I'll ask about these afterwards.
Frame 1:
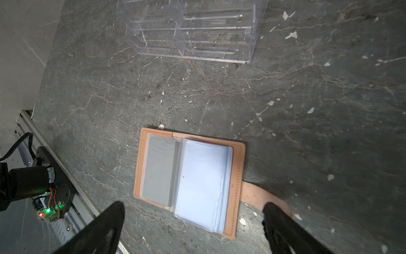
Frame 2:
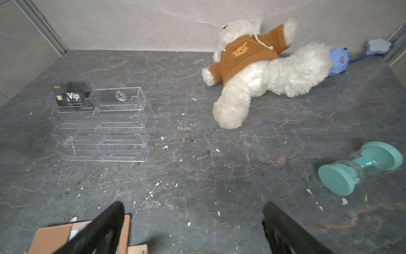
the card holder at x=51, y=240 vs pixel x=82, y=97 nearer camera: the card holder at x=51, y=240
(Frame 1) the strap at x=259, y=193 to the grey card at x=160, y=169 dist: 5 inches
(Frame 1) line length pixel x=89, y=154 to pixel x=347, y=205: 16 inches
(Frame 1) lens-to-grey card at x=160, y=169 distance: 8 inches
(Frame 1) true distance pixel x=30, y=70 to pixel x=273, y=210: 29 inches
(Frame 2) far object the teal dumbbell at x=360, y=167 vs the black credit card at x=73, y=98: the black credit card
